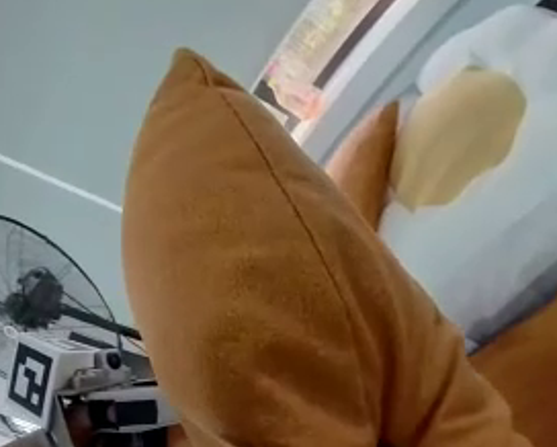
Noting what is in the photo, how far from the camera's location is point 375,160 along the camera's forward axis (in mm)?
693

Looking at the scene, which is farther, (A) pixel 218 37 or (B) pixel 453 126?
(A) pixel 218 37

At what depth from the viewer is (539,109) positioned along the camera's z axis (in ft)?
1.280

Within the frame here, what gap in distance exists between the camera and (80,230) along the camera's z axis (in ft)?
5.466

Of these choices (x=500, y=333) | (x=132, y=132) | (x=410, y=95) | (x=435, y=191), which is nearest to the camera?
(x=500, y=333)

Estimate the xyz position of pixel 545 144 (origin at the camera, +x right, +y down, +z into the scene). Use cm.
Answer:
(37.8, -13.9, 35.7)

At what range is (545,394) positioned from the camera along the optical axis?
0.268 meters

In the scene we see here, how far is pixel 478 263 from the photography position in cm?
38.9

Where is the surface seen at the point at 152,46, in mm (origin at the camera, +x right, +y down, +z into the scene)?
(-482, -667, 1141)

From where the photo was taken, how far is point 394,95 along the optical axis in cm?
98.4

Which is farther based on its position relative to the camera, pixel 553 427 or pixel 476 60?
pixel 476 60

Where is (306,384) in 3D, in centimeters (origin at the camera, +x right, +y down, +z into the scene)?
(0.7, 4.6, 8.1)

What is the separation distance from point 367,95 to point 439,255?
28.19 inches

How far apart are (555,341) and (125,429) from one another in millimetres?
514

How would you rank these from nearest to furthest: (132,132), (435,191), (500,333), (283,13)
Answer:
1. (500,333)
2. (435,191)
3. (283,13)
4. (132,132)

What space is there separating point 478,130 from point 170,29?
1.106m

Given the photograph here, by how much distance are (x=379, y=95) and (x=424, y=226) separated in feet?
2.101

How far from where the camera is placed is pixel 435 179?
533 millimetres

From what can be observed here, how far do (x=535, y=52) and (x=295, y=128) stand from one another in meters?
0.977

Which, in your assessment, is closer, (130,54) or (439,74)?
(439,74)

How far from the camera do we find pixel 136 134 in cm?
135.3

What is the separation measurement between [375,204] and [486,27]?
50.2cm

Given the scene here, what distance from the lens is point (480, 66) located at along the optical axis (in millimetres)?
554
